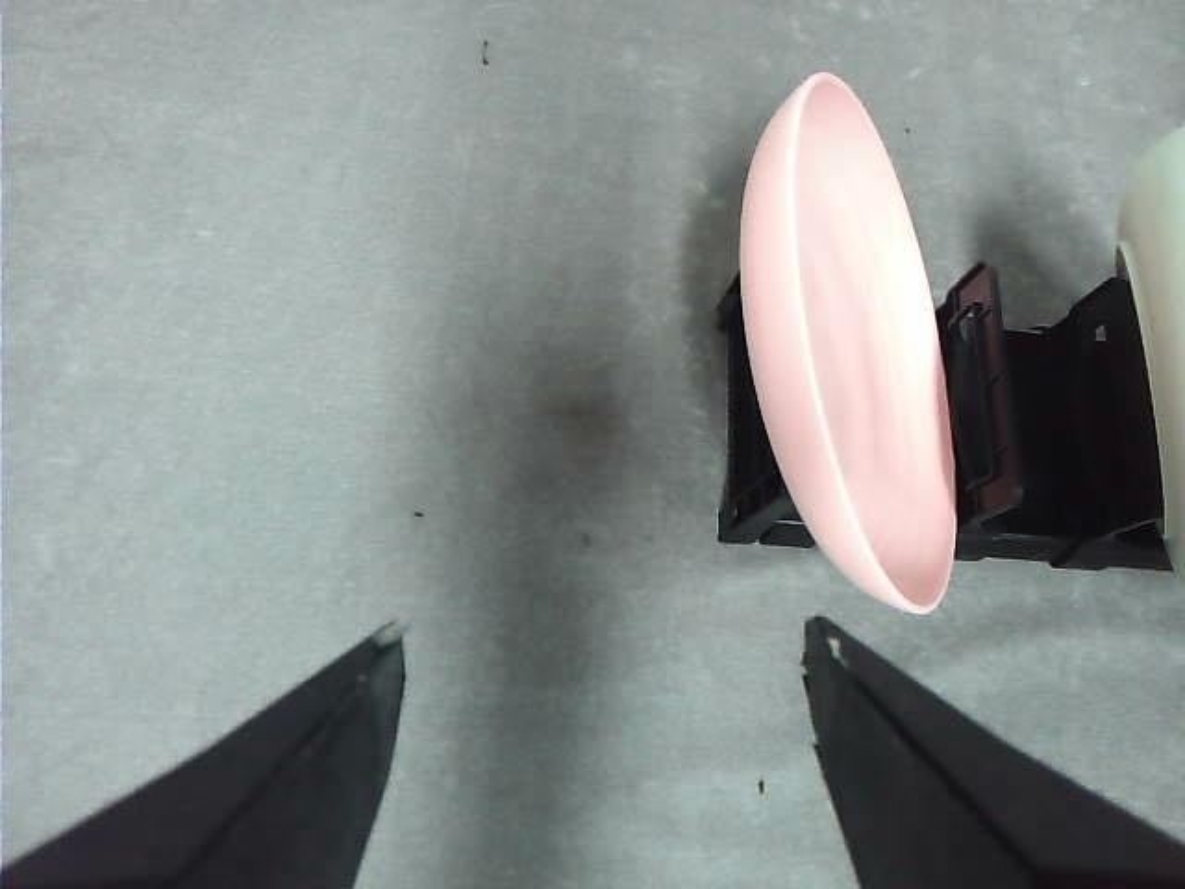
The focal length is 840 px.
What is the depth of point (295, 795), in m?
0.089
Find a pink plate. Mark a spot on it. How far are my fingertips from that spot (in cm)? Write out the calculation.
Where the fingertips would meet: at (612, 647), depth ≈ 12.3 cm
Pink plate: at (841, 334), depth ≈ 37.3 cm
Ahead = object depth - fingertip depth = 37.3 - 12.3 = 25.0 cm
Right of the fingertips ≈ 10.3 cm
Down from the fingertips ≈ -7.9 cm
Straight-line distance = √(ahead² + right² + down²) = √(25.0² + 10.3² + (-7.9)²) = 28.2 cm
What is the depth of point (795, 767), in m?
0.352
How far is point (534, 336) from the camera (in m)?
0.400
